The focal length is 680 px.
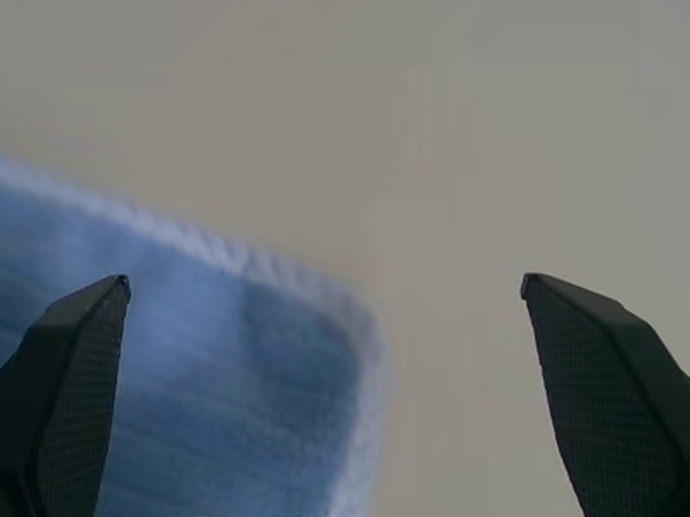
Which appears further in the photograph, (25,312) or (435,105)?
(435,105)

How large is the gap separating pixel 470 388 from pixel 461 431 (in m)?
0.012

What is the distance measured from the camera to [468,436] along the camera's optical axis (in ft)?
0.570

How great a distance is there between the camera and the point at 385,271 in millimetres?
187

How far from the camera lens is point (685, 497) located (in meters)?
0.082

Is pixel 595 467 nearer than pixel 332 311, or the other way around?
pixel 595 467

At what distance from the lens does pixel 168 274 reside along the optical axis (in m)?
0.171

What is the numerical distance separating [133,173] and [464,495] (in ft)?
0.391

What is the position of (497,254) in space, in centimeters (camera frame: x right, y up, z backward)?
(4.3, 0.1, -19.9)

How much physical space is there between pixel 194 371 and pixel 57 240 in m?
0.050

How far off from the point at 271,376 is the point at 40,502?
3.56 inches

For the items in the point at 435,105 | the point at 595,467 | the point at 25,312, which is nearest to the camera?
the point at 595,467

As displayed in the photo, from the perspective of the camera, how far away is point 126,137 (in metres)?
0.186

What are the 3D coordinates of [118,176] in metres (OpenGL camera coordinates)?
(-0.062, 0.022, -0.181)

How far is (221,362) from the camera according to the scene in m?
0.164

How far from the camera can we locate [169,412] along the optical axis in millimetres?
155

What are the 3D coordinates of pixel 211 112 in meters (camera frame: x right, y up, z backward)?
(-0.039, 0.043, -0.196)

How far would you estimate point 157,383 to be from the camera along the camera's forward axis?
6.19 inches

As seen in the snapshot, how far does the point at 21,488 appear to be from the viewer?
0.241 ft

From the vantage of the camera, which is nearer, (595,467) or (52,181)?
(595,467)

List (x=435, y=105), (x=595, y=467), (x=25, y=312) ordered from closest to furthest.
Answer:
(x=595, y=467) → (x=25, y=312) → (x=435, y=105)

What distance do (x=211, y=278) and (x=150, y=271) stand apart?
16mm

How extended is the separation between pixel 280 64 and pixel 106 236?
78mm
